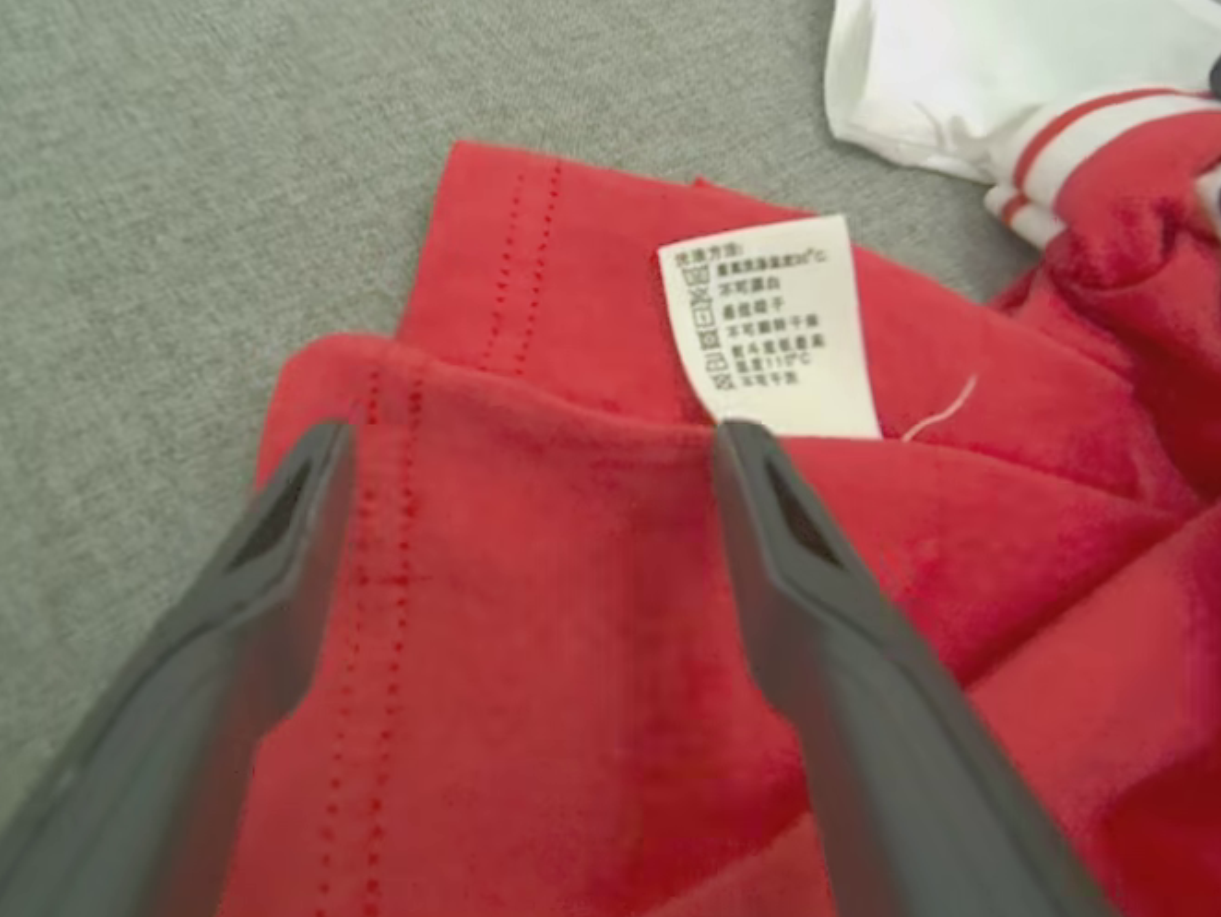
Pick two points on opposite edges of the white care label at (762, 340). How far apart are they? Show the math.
Physical size ≈ 2.4 cm
Opposite edges: (680, 353), (860, 325)
Size in the image = √((860 - 680)² + (353 - 325)²) = 182 px
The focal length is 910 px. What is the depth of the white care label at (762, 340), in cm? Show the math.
Distance from the camera = focal length · physical size / size in the image = 910 · 2.4 / 182 = 12.0 cm
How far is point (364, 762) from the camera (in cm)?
9.2
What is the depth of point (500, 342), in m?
0.115
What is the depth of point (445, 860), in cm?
9.0
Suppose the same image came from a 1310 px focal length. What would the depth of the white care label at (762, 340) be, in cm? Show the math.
Distance from the camera = focal length · physical size / size in the image = 1310 · 2.4 / 182 = 17.3 cm
